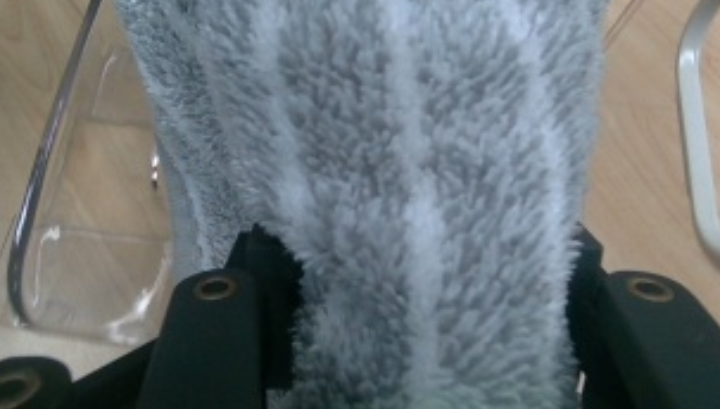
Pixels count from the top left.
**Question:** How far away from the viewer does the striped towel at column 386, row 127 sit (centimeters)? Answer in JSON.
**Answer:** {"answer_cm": 6.9}

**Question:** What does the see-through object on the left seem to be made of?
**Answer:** It seems to be made of clear plastic.

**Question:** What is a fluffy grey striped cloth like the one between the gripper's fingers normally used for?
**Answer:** Drying or wiping things

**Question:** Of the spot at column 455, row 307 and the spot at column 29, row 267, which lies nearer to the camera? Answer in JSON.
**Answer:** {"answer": "spot at column 455, row 307"}

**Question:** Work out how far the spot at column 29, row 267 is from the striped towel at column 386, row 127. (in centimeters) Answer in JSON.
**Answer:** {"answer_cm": 22.5}

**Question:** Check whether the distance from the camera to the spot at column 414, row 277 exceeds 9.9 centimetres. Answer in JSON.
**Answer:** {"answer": false}

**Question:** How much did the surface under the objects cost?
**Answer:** Can't tell from the photo

